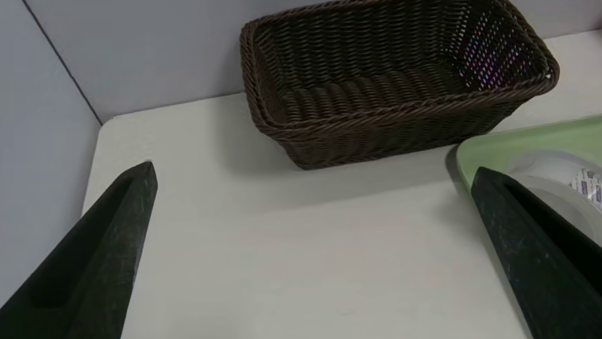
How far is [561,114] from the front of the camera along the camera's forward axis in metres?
0.511

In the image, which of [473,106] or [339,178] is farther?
[339,178]

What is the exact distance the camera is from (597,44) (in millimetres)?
591

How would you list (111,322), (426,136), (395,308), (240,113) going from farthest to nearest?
1. (240,113)
2. (426,136)
3. (395,308)
4. (111,322)

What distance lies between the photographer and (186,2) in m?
0.495

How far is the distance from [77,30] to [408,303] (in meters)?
0.471

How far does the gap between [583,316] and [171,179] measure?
1.562 ft

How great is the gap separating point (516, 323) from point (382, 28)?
1.173 ft

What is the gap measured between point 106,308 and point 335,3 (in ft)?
1.613

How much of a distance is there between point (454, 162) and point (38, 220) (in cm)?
44.7

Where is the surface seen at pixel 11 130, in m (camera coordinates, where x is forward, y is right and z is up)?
(0.406, -0.285, 0.038)

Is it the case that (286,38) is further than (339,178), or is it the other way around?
(286,38)

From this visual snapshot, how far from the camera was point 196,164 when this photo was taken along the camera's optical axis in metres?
0.519

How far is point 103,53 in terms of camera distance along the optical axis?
0.523 meters

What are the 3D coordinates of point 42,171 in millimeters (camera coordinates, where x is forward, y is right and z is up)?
(445, -278, -2)

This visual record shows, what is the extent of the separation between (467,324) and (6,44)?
51.3cm

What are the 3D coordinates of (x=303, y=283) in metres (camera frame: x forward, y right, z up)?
(0.402, 0.003, -0.109)

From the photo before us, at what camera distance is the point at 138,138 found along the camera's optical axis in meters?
0.562

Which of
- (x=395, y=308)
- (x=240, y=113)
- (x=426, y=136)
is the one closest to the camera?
(x=395, y=308)

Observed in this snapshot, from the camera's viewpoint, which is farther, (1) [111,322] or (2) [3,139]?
(2) [3,139]

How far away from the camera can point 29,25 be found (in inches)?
18.28

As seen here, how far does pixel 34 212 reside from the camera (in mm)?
418

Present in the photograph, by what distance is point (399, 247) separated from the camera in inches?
16.41
